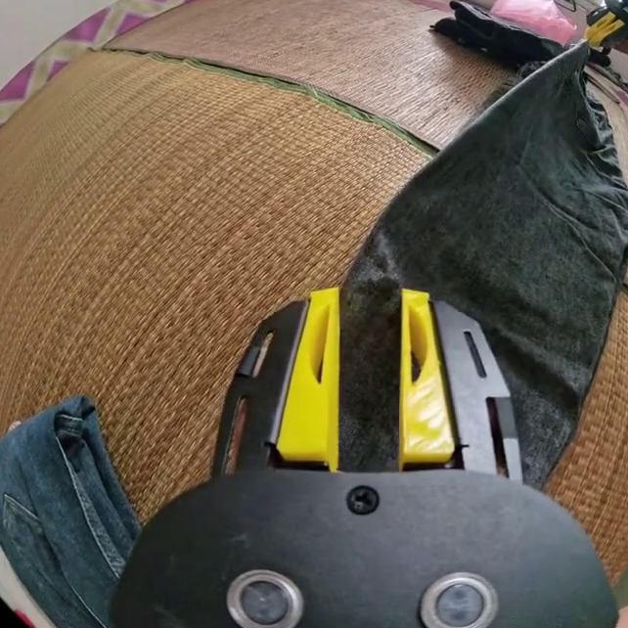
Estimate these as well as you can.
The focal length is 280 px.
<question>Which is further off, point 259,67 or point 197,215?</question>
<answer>It would be point 259,67.</answer>
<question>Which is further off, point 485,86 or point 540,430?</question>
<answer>It would be point 485,86.</answer>
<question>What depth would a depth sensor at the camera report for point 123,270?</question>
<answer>Somewhere near 11.5 inches.</answer>
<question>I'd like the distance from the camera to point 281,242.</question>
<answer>Roughly 11.3 inches from the viewpoint.</answer>
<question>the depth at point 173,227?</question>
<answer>About 12.0 inches from the camera.</answer>
